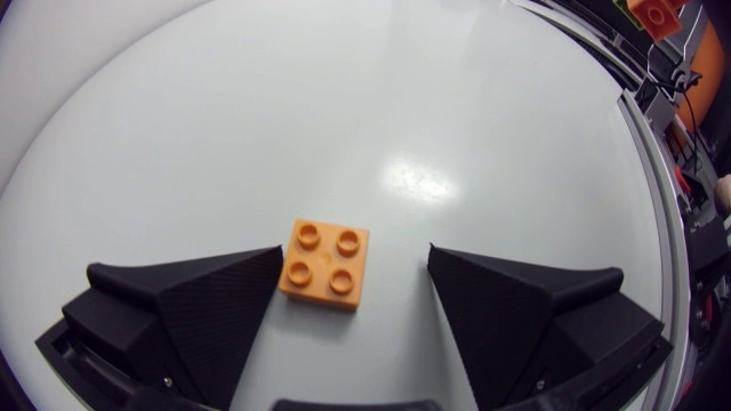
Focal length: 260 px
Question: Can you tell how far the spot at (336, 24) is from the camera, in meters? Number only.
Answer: 0.275

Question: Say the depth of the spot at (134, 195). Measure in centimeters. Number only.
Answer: 12.8

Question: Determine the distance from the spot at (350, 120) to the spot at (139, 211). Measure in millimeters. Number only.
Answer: 153

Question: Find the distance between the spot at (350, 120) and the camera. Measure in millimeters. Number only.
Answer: 169

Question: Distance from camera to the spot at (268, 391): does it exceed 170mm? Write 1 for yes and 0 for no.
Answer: 0

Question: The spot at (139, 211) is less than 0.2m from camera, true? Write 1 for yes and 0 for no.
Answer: 1

